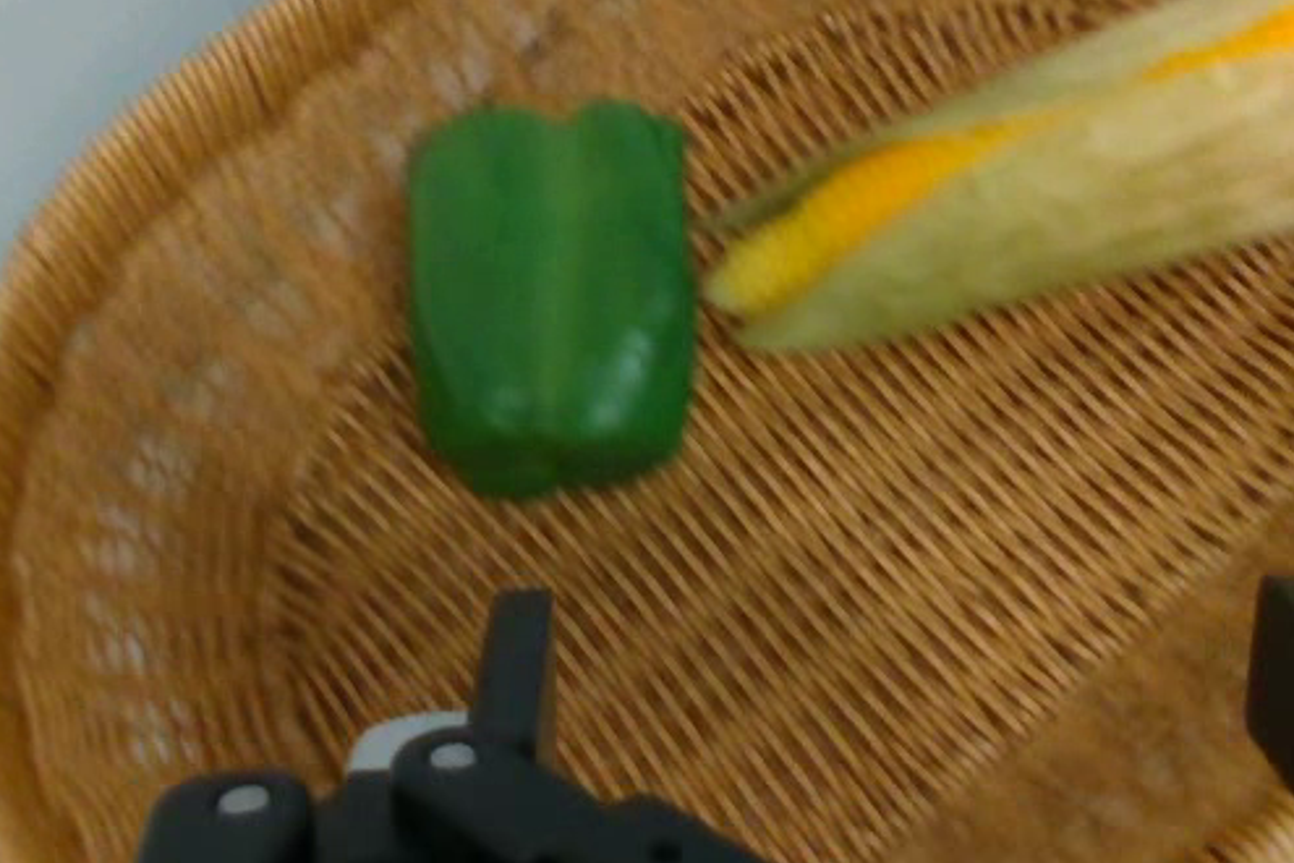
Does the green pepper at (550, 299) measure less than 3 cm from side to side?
No
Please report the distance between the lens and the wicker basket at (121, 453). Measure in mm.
345 mm
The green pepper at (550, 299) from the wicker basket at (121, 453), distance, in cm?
10.5 cm
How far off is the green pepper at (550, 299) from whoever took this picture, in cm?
31.4 cm
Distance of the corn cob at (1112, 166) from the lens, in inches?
12.4 in
